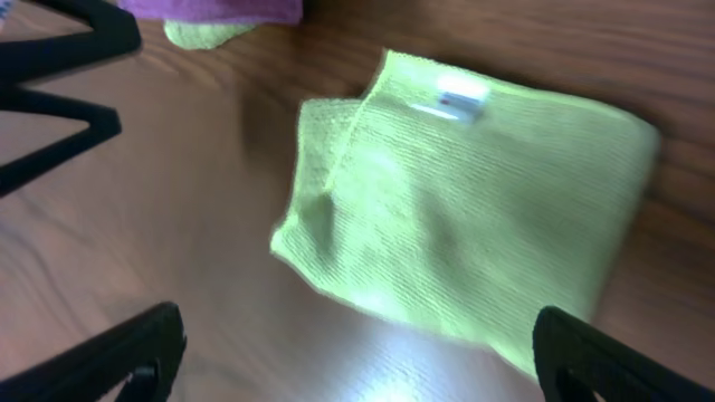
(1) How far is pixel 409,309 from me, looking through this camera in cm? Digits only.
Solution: 16.1
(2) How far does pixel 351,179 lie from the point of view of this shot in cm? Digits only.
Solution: 18.5
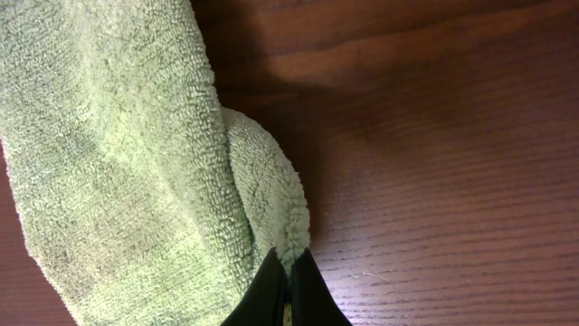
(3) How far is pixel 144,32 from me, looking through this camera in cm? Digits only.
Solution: 15.5
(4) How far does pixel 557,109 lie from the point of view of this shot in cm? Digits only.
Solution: 13.0
